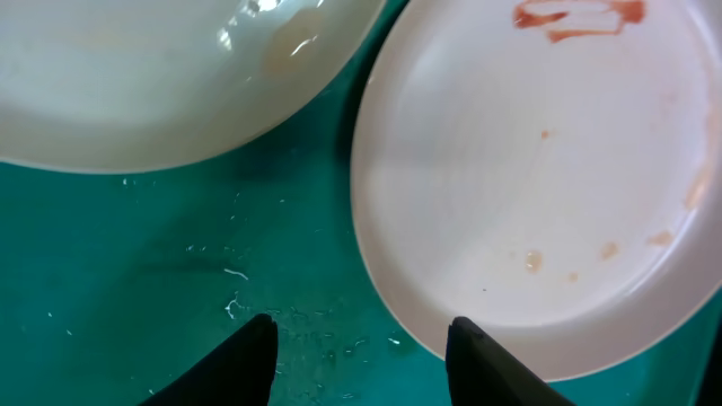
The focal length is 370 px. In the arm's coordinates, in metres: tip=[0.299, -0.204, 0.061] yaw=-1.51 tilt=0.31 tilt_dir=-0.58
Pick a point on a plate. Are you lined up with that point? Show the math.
Plate: pixel (535, 165)
Where the gripper would land: (332, 253)
Offset right in the image ≈ 0.088 m
Offset up in the image ≈ 0.038 m
Image right, in the arm's axes = (cos(yaw), sin(yaw)) = (cos(-1.51), sin(-1.51)) = (0.061, -0.998)
Image up, in the arm's axes = (-sin(yaw), cos(yaw)) = (0.998, 0.061)
Move = offset right · image right + offset up · image up = 0.088 · (0.061, -0.998) + 0.038 · (0.998, 0.061) = (0.043, -0.086) m
Target = tip + move = (0.299, -0.204) + (0.043, -0.086) = (0.342, -0.290) m
Distance to move = √(0.043² + (-0.086)²) = 0.096 m
Lined up (within 0.02 m)? 0.096 ≥ 0.02, so no
